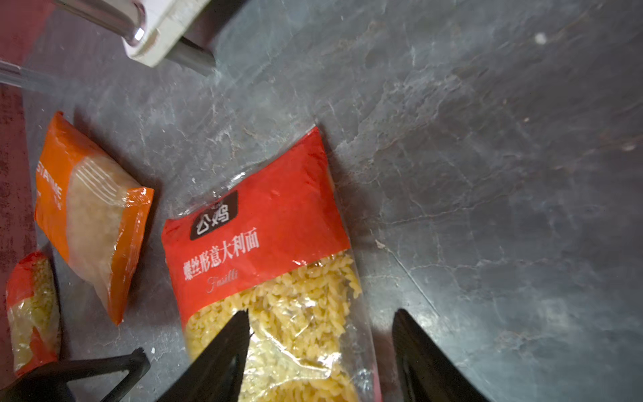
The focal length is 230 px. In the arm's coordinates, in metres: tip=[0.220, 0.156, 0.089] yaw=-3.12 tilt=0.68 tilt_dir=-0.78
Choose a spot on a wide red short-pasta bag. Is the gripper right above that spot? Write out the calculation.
Wide red short-pasta bag: pixel (258, 253)
Spot straight below the gripper: (359, 280)
Gap right in the picture ≈ -0.065 m
Gap up in the picture ≈ 0.013 m
Picture right, in the arm's axes = (cos(yaw), sin(yaw)) = (cos(-3.12), sin(-3.12)) = (-1.000, -0.022)
Picture up, in the arm's axes = (-sin(yaw), cos(yaw)) = (0.022, -1.000)
Move = gap right * picture right + gap up * picture up = -0.065 * (-1.000, -0.022) + 0.013 * (0.022, -1.000) = (0.065, -0.012) m
Target = tip + move = (0.220, 0.156) + (0.065, -0.012) = (0.285, 0.144) m
Length of the move = sqrt(0.065^2 + (-0.012)^2) = 0.066 m
Lined up (within 0.02 m)? 0.066 >= 0.02, so no
